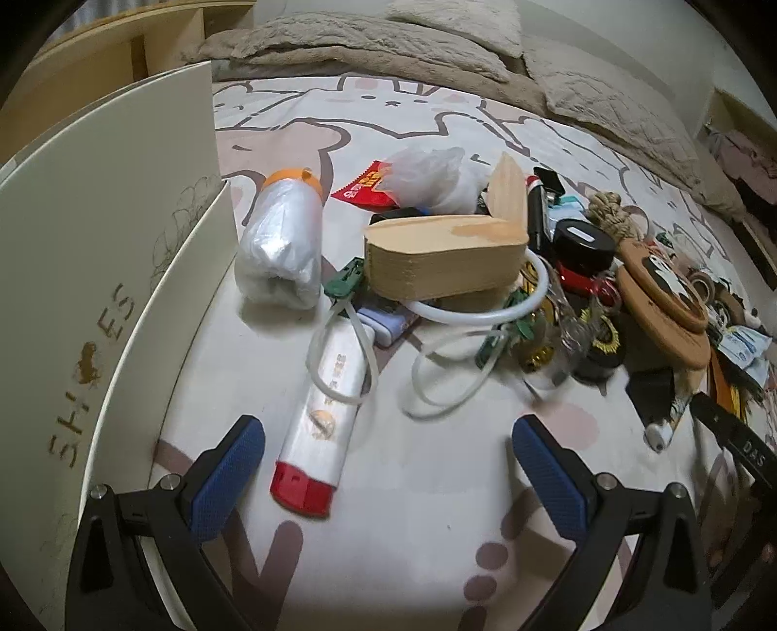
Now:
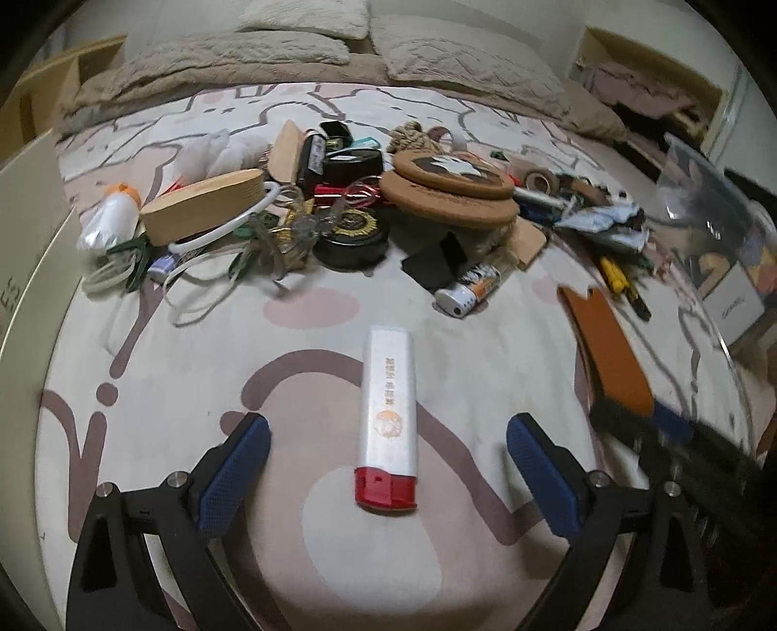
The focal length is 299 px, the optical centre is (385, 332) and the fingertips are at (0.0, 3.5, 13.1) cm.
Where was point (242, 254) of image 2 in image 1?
[495, 339]
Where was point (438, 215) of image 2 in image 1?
[670, 351]
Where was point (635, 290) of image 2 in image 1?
[746, 419]
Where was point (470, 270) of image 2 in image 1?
[669, 403]
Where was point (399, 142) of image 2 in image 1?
[604, 215]
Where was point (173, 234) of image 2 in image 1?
[421, 290]
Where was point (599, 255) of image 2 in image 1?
[730, 382]
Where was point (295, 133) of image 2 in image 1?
[518, 177]
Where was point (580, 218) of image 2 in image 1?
[729, 343]
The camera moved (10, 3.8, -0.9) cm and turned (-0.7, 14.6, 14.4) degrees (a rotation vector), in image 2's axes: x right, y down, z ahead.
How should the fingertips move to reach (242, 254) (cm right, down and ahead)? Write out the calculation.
Match in image 1: (495, 339)
Lens distortion: too large to triangulate
Depth ≈ 15.4 cm
Right of the camera ≈ -8.2 cm
Down from the camera ≈ -4.5 cm
From the fingertips = (right, down, depth) - fingertips = (-8.2, -4.5, 15.4) - (0.0, 3.5, 13.1) = (-8.2, -8.0, 2.3) cm
Between the fingers? no
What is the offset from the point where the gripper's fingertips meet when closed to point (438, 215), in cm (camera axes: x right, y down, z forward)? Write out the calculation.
Match in image 1: (670, 351)
Lens distortion: too large to triangulate
Depth ≈ 15.7 cm
Right of the camera ≈ 3.0 cm
Down from the camera ≈ -6.6 cm
From the fingertips = (right, down, depth) - fingertips = (3.0, -6.6, 15.7) - (0.0, 3.5, 13.1) = (3.0, -10.1, 2.6) cm
Between the fingers? no
